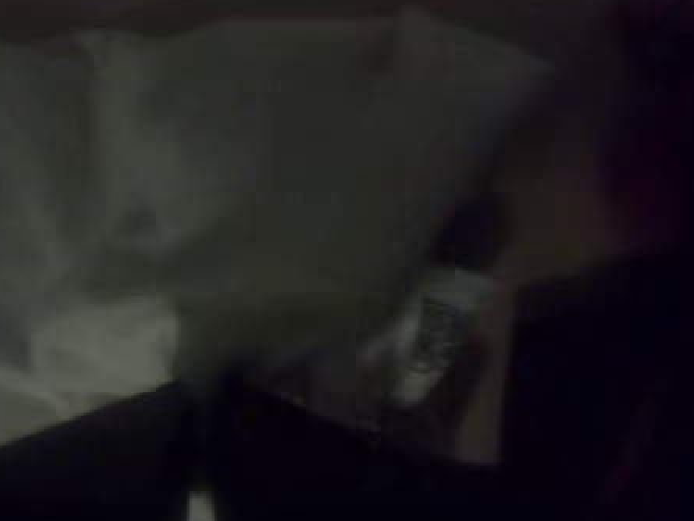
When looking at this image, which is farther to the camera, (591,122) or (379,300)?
(591,122)

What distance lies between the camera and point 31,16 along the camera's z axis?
18.4cm

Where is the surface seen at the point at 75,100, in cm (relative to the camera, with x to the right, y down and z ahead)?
(-8.1, -5.0, 14.4)

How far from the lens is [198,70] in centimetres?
15.0

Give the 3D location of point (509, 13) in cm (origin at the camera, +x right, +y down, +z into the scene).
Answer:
(6.9, -9.5, 19.0)

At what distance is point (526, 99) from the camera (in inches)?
7.11

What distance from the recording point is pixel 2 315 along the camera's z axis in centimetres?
13.2

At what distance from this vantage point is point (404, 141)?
0.15 m

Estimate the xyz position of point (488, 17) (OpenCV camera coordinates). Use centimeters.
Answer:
(6.0, -9.1, 18.9)

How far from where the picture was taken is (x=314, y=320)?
138mm

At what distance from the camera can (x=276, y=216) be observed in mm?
144

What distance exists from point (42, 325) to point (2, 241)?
1.21 inches

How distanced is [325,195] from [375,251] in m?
0.02

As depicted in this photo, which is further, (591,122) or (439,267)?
(591,122)

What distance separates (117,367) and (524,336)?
4.75 inches

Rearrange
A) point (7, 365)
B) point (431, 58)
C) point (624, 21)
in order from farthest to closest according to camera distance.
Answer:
point (624, 21) → point (431, 58) → point (7, 365)

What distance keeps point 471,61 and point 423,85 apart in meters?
0.02

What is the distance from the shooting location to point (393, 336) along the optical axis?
0.467ft

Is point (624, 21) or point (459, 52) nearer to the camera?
point (459, 52)

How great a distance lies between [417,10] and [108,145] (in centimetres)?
12.5

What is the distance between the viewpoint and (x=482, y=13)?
18.9cm

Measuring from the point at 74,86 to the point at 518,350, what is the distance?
16.1 cm

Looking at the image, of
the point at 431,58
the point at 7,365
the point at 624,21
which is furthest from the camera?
the point at 624,21
